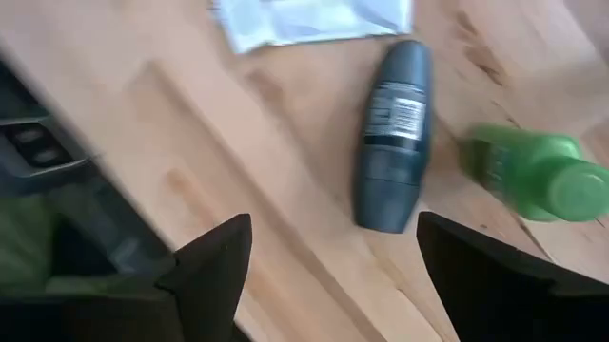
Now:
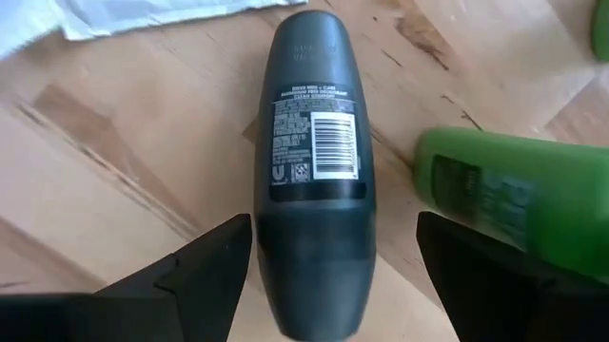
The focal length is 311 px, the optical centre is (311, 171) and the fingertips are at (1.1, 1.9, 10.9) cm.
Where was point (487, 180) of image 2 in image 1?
[492, 150]
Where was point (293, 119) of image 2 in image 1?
[384, 100]
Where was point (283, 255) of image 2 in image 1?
[364, 170]
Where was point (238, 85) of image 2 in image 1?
[357, 80]
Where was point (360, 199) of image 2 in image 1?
[417, 152]
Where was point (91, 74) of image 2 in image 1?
[278, 64]
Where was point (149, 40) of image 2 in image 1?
[313, 49]
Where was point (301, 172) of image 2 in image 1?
[385, 129]
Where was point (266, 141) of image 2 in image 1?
[367, 111]
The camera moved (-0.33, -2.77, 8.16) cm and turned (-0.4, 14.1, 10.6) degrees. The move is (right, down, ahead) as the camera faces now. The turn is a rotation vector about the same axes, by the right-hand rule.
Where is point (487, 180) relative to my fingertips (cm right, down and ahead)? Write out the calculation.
Match in image 1: (492, 150)
Lens distortion: small
With the camera's turn undone = (492, 150) rotated by (0.4, -14.1, -10.6) degrees = (395, 127)
Disparity in x = 395 - 487 = -92 px
Pixels from centre = 395 - 311 = 84 px
Depth = (focal length * move right - pixels from centre * move ahead) / disparity = (311 * (-0.33) - 84 * 8.16) / (-92) = (-102.63 - 685.44) / (-92) = -788.07 / (-92) = 8.6 cm
Right of the camera = (x - centre x) * depth / focal length = (487 - 311) * 8.6 / 311 = 4.9 cm
Down from the camera = (y - centre y) * depth / focal length = (180 - 171) * 8.6 / 311 = 0.2 cm
Offset = (right, down, depth) - fingertips = (4.9, 0.2, 8.6) - (1.1, 1.9, 10.9) = (3.8, -1.7, -2.3) cm
Between the fingers? no
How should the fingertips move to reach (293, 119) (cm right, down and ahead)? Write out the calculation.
Match in image 1: (384, 100)
Lens distortion: small
With the camera's turn undone = (384, 100) rotated by (0.4, -14.1, -10.6) degrees = (293, 94)
Disparity in y = 94 - 119 = -25 px
Pixels from centre = 94 - 171 = -77 px
Depth = (focal length * move down - pixels from centre * move ahead) / disparity = (311 * (-2.77) - (-77) * 8.16) / (-25) = (-861.47 - (-628.32)) / (-25) = -233.15 / (-25) = 9.3 cm
Right of the camera = (x - centre x) * depth / focal length = (293 - 311) * 9.3 / 311 = -0.5 cm
Down from the camera = (y - centre y) * depth / focal length = (119 - 171) * 9.3 / 311 = -1.6 cm
Offset = (right, down, depth) - fingertips = (-0.5, -1.6, 9.3) - (1.1, 1.9, 10.9) = (-1.6, -3.5, -1.6) cm
Between the fingers? no
